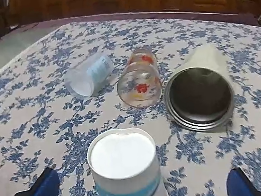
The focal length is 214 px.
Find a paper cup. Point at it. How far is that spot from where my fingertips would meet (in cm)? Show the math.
Where the fingertips would meet: at (144, 170), depth ≈ 12.9 cm
Paper cup: at (127, 183), depth ≈ 14.2 cm
Ahead = object depth − fingertip depth = 14.2 − 12.9 = 1.3 cm
Right of the fingertips ≈ -1.2 cm
Down from the fingertips ≈ 1.3 cm
Distance = √(ahead² + right² + down²) = √(1.3² + (-1.2)² + 1.3²) = 2.2 cm
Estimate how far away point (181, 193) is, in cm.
21.3
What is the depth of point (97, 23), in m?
0.752
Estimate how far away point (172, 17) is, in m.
1.102
